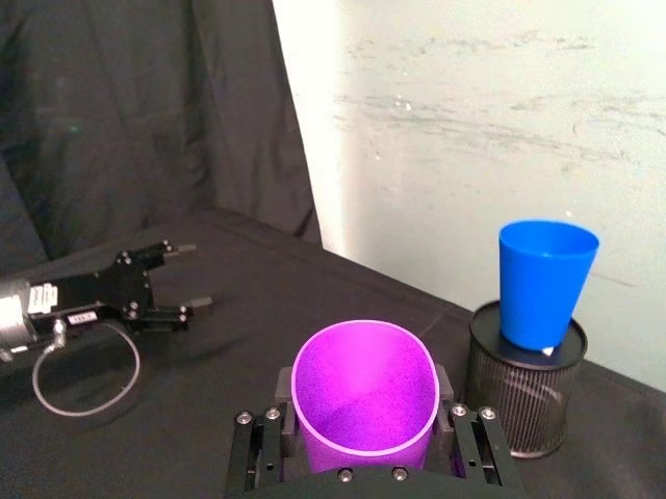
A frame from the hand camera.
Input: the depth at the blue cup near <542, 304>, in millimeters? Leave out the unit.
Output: 274
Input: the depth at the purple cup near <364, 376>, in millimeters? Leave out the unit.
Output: 172
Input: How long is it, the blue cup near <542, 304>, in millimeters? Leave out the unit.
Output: 93
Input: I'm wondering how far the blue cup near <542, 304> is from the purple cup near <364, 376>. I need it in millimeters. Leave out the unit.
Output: 165
